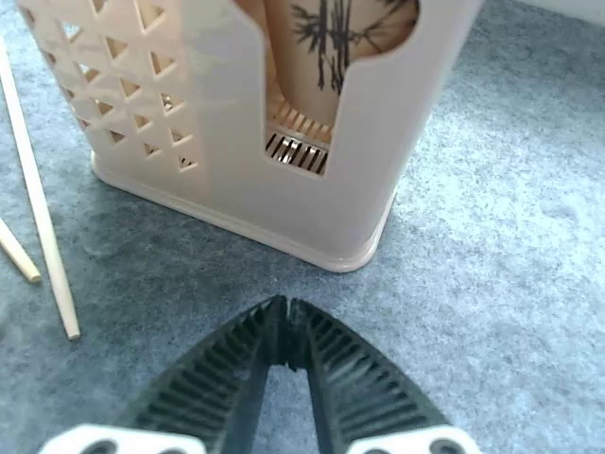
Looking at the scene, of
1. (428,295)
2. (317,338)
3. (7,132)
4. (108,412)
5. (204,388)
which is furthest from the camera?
(7,132)

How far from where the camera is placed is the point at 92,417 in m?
0.147

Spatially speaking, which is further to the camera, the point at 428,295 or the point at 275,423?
the point at 428,295

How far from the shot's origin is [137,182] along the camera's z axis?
7.65 inches

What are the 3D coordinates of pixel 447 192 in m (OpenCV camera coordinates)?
(0.070, -0.018, 0.222)

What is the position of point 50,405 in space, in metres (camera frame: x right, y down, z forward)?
(-0.091, 0.061, 0.147)

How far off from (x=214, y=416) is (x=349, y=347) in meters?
0.037

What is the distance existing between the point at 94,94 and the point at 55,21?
2.8cm

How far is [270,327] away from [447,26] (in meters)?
0.083

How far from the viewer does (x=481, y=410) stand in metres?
0.163

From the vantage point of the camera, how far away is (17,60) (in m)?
0.239

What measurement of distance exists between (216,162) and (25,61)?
6.41 inches

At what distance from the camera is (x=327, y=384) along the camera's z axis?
0.091m

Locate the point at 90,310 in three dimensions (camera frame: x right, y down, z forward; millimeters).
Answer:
(-87, 32, 166)

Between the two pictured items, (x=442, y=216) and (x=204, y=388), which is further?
(x=442, y=216)

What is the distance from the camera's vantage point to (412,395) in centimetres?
8.8

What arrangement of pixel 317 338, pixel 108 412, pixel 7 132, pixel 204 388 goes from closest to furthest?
pixel 204 388 < pixel 317 338 < pixel 108 412 < pixel 7 132

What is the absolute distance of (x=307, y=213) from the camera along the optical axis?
0.165 meters

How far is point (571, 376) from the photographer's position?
0.572ft

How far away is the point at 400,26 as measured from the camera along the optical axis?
99 mm

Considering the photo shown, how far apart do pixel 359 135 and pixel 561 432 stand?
13.8 centimetres

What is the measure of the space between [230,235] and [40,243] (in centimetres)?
7.8

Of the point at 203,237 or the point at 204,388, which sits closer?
the point at 204,388
